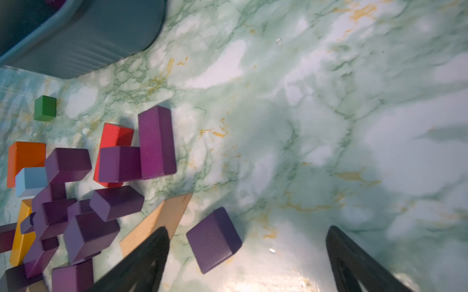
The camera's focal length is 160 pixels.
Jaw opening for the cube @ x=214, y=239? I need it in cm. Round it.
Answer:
Roughly 3 cm.
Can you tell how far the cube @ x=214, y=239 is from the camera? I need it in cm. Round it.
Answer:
Roughly 11 cm.
